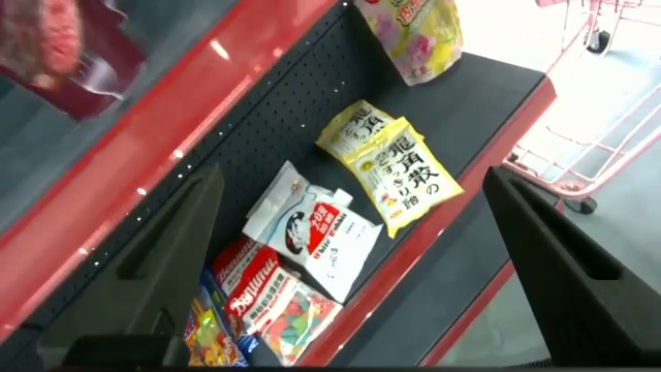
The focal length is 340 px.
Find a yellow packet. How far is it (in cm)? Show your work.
Location: (407, 182)
Endpoints: (369, 195), (432, 154)
Size in the image = sqrt((432 - 369)^2 + (195 - 154)^2) = 75 px
Physical size ≈ 12.4 cm
Distance from the camera = focal length * physical size / size in the image = 340 * 12.4 / 75 = 56.2 cm
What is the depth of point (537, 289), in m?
0.09
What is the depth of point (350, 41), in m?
0.65
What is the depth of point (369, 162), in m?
0.61
